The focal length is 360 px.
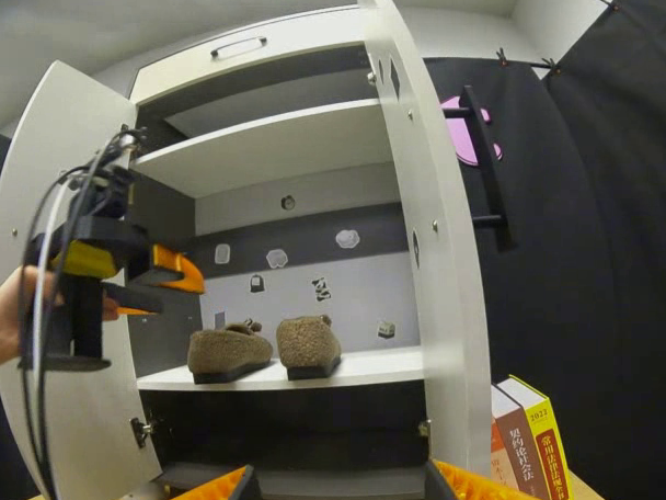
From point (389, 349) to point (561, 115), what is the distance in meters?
0.92

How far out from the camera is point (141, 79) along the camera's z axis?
593 mm

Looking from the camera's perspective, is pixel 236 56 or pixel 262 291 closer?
pixel 236 56

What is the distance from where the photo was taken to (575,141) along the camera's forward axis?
793mm

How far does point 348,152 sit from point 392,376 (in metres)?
0.52

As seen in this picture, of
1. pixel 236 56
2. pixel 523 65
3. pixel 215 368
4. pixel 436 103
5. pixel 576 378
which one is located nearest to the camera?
pixel 436 103

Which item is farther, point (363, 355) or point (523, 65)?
point (523, 65)

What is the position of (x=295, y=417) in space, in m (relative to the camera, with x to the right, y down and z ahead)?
(-0.085, 0.413, 0.684)

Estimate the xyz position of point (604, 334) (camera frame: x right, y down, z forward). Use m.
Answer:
(0.686, 0.208, 0.663)

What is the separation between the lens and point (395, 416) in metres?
0.65

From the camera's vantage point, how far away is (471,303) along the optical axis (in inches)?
6.82

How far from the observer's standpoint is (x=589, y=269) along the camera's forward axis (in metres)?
0.71

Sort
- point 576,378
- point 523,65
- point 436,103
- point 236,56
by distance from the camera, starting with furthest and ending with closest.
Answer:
1. point 523,65
2. point 576,378
3. point 236,56
4. point 436,103

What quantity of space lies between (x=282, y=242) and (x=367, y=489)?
60.6 cm

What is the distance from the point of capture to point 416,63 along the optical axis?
0.23 metres

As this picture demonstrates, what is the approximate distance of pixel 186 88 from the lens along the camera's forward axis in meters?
0.58

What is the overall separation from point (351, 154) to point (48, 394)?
0.73m

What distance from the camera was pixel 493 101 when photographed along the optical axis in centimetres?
87.2

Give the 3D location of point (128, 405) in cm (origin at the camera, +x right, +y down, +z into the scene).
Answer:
(-34.6, 27.7, 45.6)

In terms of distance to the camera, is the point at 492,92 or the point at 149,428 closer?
the point at 149,428

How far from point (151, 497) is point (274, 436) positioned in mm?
315

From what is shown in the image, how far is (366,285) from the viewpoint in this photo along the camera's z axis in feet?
2.50

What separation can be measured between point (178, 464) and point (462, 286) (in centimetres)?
65.2
